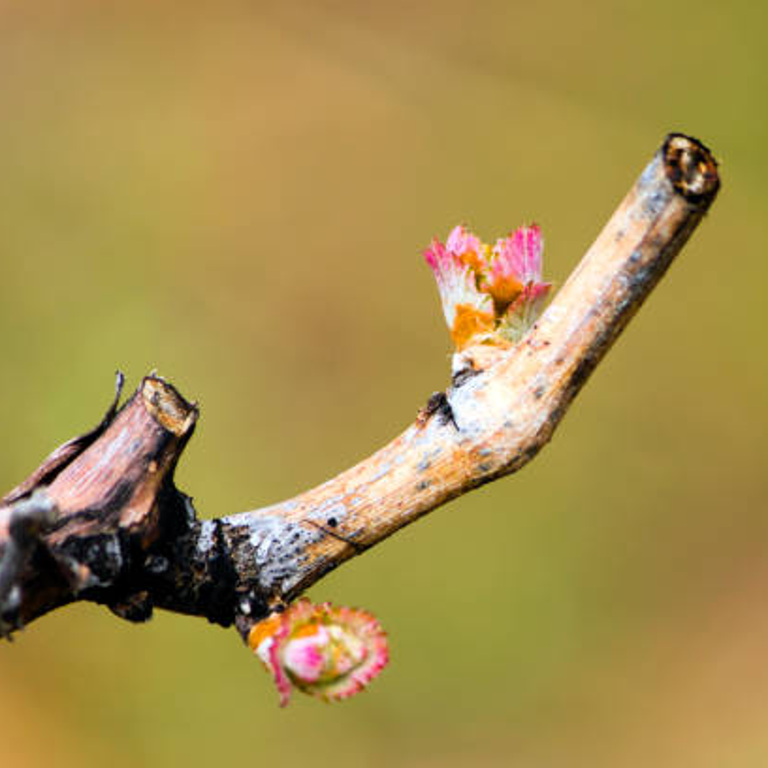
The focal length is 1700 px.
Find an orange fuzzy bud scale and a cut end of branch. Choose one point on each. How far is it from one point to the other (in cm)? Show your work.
Orange fuzzy bud scale: at (320, 650), depth ≈ 19.3 cm
Cut end of branch: at (691, 168), depth ≈ 18.6 cm
Offset across the image ≈ 6.8 cm
Depth offset = 19.3 − 18.6 = 0.7 cm
Total distance = √(offset across the image² + depth offset²) = √(6.8² + 0.7²) = 6.8 cm
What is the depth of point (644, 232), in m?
0.189
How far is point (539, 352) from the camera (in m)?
0.198
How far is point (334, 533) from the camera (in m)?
0.199
